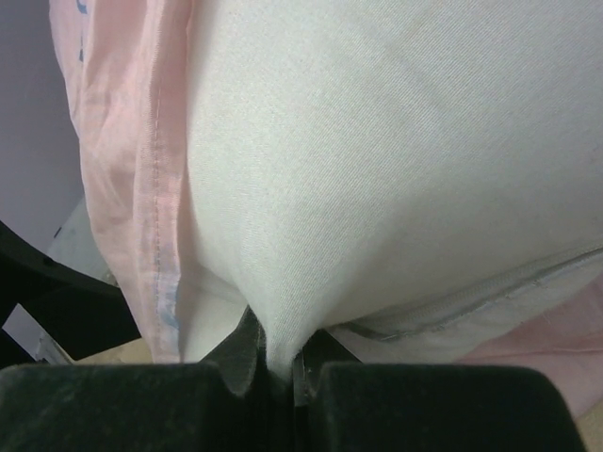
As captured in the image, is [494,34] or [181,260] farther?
[181,260]

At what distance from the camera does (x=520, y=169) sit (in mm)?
98

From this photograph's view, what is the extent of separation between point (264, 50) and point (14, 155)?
0.662m

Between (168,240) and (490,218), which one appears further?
(168,240)

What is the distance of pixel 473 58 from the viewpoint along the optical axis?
0.305 feet

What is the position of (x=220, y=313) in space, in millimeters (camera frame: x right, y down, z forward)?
(-27, 29, 135)

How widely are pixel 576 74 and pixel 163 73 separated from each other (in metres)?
0.109

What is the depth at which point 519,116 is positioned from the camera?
94 mm

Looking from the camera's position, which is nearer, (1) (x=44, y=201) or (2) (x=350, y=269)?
(2) (x=350, y=269)

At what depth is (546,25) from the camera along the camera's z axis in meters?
0.092

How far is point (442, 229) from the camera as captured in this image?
10.1cm

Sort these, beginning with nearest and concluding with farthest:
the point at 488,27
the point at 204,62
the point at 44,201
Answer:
the point at 488,27 → the point at 204,62 → the point at 44,201

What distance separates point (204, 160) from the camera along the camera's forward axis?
119 mm

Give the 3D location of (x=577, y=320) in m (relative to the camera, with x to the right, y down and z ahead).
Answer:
(0.133, 0.046, 0.200)

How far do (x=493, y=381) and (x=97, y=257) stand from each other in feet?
1.937

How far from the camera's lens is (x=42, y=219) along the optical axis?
0.646 metres

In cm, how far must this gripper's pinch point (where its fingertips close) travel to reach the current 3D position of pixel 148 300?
4.8

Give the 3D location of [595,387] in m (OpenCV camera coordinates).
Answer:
(0.144, 0.079, 0.202)

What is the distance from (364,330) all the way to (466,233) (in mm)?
44

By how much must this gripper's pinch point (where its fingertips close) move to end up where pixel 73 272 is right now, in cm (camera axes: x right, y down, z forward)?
(-12.0, -0.2, 7.5)

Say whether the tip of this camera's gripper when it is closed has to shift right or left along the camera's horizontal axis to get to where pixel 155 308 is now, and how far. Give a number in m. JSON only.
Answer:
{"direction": "left", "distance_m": 0.044}

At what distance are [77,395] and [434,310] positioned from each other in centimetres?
11.6

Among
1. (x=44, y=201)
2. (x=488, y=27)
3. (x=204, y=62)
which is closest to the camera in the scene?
(x=488, y=27)

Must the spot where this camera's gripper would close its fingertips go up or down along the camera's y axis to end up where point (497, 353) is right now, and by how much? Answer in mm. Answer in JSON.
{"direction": "down", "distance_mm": 35}

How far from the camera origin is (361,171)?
0.094 metres

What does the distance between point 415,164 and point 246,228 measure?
45 millimetres

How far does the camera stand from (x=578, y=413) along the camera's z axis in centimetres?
20.6
